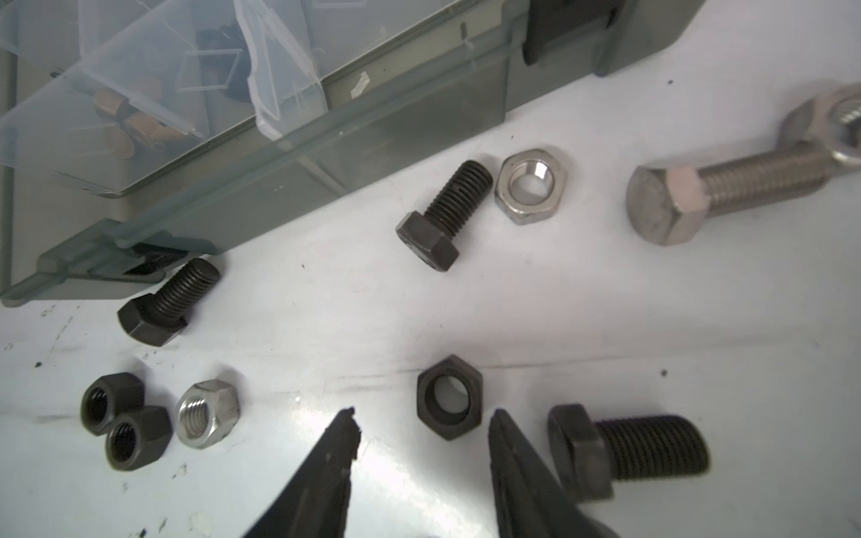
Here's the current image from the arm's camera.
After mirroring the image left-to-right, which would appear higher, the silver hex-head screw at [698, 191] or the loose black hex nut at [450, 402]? the silver hex-head screw
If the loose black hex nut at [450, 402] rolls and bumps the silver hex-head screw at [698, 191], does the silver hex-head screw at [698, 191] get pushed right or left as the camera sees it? right
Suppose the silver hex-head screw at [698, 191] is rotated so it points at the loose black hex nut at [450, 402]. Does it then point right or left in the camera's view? left
